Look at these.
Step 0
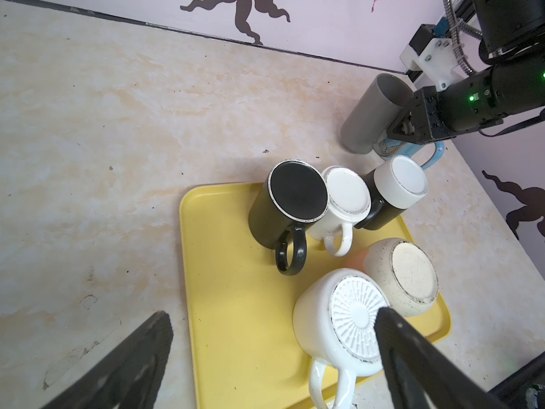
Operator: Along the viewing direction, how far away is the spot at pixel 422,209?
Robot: 473 mm.
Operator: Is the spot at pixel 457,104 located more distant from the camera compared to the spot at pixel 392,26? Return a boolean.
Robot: False
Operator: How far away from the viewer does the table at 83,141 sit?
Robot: 312 mm.
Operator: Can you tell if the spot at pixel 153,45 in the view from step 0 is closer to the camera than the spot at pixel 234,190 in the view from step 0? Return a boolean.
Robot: False
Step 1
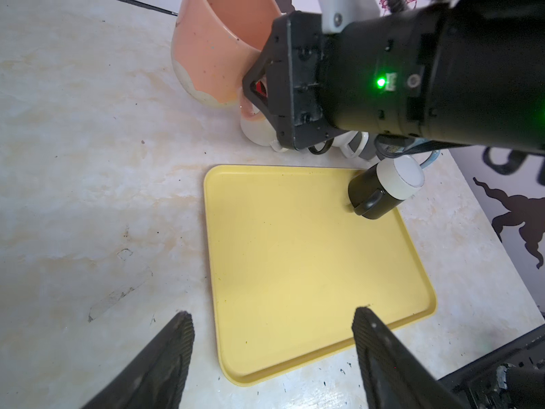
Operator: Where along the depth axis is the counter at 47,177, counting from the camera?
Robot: 277 mm.
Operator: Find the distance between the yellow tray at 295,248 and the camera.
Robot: 359 mm.
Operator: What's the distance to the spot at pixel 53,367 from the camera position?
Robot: 221 mm.
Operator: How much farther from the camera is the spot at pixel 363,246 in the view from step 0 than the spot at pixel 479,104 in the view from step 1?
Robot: 301 mm.
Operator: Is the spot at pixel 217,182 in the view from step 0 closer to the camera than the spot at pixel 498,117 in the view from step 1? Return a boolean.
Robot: False
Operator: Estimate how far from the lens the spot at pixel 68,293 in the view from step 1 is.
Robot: 244 mm.
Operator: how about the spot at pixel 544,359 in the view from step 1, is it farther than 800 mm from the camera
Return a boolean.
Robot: False
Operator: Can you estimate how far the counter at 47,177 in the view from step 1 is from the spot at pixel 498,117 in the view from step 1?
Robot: 408 mm.
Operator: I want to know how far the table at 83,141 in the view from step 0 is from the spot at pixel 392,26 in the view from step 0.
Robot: 793 mm.
